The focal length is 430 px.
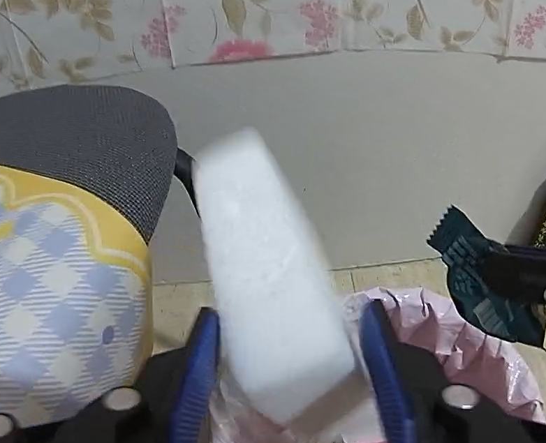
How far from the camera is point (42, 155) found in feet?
0.841

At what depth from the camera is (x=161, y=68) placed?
515 millimetres

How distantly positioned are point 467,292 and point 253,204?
10.6 centimetres

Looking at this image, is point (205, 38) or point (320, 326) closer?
point (320, 326)

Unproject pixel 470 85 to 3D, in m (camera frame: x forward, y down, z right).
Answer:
(0.545, -0.193, 0.279)

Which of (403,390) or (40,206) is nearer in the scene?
(403,390)

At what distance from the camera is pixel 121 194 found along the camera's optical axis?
23.0cm

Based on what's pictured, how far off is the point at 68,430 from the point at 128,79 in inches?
20.70

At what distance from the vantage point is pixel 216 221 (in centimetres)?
13.1

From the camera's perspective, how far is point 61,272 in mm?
188

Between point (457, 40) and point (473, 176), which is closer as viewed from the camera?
point (457, 40)

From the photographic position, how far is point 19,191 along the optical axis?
22.8 cm

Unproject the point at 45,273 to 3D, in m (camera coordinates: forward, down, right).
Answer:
(0.185, 0.025, -0.109)

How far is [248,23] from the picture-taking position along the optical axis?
1.584ft

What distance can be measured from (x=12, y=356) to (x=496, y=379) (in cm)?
36.3

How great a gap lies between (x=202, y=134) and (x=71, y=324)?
17.16 inches

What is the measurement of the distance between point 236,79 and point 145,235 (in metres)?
0.358

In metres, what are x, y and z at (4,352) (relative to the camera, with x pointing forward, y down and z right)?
(0.155, 0.057, -0.117)

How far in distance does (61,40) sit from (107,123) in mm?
298

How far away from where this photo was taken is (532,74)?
1.742 feet

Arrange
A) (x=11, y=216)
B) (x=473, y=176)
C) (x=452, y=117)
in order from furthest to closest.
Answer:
1. (x=473, y=176)
2. (x=452, y=117)
3. (x=11, y=216)

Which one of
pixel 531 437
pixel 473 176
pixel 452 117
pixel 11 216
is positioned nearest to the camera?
pixel 531 437

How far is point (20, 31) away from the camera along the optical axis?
1.498ft
